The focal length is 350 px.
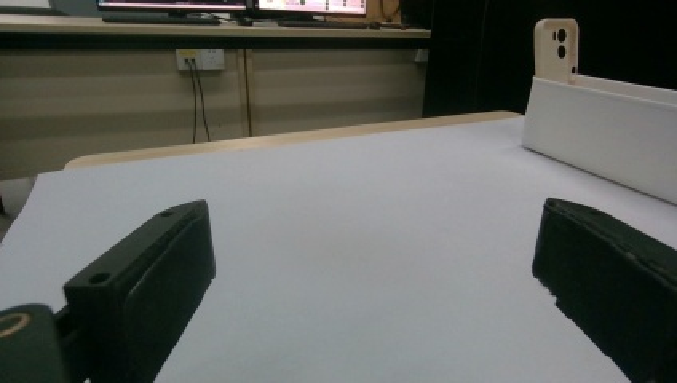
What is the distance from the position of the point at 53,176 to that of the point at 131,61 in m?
1.076

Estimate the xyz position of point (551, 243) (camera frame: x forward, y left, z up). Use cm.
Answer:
(8.4, -5.2, -1.3)

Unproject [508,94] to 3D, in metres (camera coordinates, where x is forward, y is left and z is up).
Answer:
(1.316, -0.648, 0.371)

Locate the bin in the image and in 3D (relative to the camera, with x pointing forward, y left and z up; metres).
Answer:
(599, 134), at (0.392, -0.297, 0.065)

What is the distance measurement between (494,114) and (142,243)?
76.0cm

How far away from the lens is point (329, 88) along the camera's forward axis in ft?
5.398

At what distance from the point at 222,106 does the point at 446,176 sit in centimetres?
126.3

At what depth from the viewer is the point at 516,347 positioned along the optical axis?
7.80 inches

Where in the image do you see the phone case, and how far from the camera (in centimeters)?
[558, 48], 47.4 centimeters

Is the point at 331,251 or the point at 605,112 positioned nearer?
the point at 331,251

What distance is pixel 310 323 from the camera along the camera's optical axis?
205 millimetres

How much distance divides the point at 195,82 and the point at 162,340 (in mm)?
1450

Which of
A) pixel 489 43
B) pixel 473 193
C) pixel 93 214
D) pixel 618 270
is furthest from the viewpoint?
pixel 489 43

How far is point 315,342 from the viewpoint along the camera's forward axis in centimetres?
19.4

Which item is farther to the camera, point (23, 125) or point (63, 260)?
point (23, 125)

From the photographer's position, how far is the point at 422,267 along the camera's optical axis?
0.833 feet

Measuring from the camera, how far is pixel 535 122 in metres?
0.453

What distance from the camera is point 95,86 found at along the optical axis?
119.7 cm

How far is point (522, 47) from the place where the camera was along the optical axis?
4.033 feet
